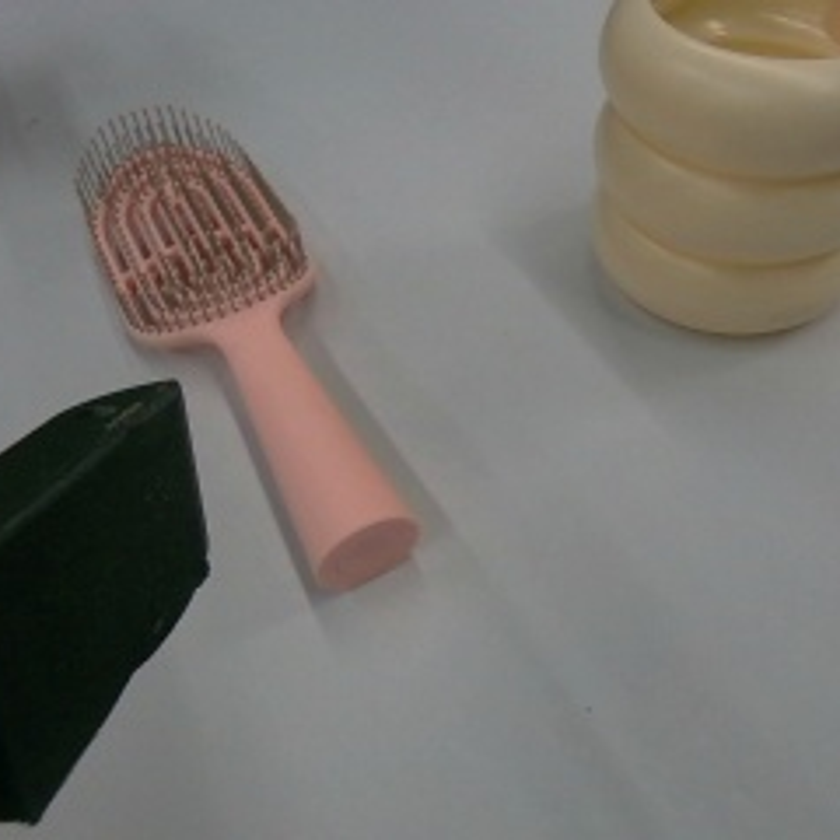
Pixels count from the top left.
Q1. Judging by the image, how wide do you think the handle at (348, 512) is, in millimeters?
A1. roughly 24 millimetres

